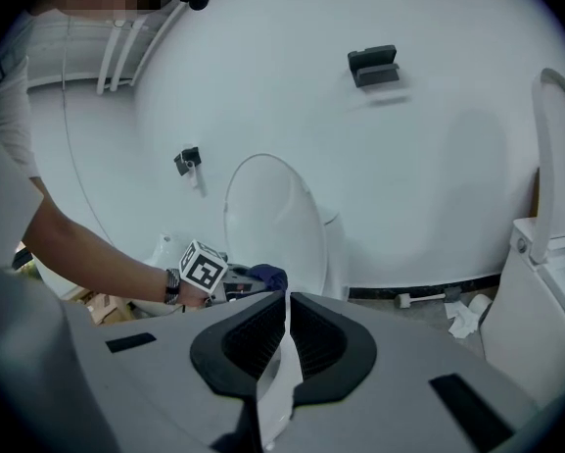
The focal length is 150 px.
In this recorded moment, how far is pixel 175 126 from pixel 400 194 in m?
1.447

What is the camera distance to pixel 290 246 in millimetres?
394

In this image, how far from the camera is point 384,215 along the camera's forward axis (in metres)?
0.526

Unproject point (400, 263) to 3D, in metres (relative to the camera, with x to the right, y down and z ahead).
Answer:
(0.541, 0.177, 0.566)

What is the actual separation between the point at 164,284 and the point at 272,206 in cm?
30.0

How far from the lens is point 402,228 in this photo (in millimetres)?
508

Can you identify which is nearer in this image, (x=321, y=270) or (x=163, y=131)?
(x=321, y=270)

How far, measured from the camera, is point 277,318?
0.098 metres

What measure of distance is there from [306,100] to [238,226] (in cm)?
55.3

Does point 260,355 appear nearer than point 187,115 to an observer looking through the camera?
Yes

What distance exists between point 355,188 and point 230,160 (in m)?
0.650

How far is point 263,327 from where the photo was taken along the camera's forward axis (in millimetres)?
84

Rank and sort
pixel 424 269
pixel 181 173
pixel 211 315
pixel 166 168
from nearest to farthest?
pixel 211 315
pixel 424 269
pixel 181 173
pixel 166 168

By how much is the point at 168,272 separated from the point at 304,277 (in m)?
0.316

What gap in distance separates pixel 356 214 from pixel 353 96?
465mm

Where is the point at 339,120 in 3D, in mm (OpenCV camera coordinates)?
(212, -400, 458)

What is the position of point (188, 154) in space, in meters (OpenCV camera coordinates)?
(-0.595, -0.444, 0.787)

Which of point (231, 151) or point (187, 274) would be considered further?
point (231, 151)

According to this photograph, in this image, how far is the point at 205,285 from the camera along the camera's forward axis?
0.809 feet

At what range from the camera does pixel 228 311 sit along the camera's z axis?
79mm

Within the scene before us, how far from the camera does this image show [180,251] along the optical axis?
3.618 feet

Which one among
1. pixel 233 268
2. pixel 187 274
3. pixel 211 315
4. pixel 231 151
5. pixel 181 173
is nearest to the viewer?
pixel 211 315

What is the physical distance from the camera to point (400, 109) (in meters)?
0.344
